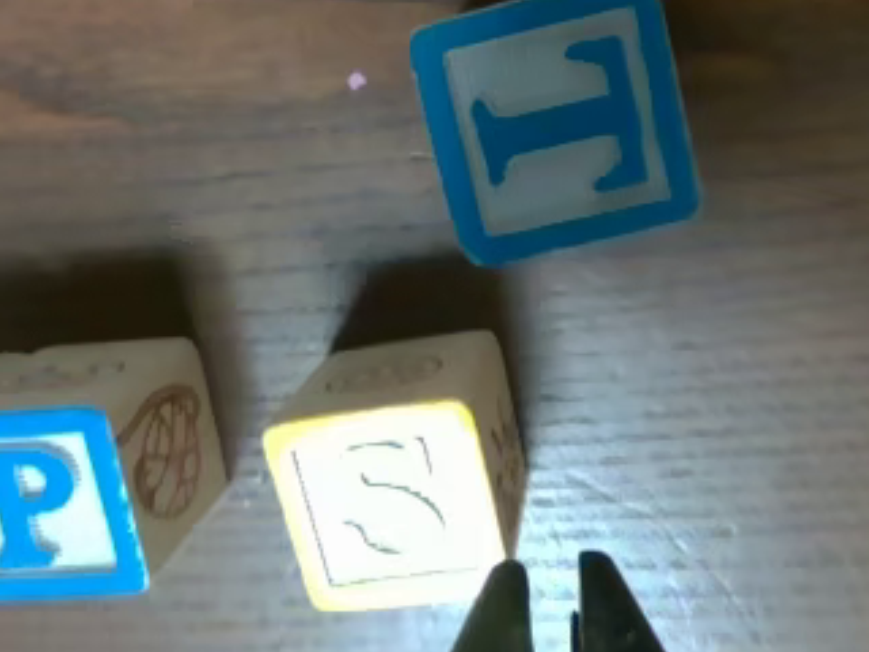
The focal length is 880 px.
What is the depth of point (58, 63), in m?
0.139
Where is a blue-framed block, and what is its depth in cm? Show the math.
Pixel: (585, 31)
Edges: (436, 149), (678, 89)
Size in the image = √((678 - 436)² + (149 - 89)²) = 249 px
Actual size ≈ 3.0 cm
Distance = focal length · actual size / size in the image = 880 · 3.0 / 249 = 10.6 cm
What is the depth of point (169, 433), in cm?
13.8
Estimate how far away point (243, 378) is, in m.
0.152
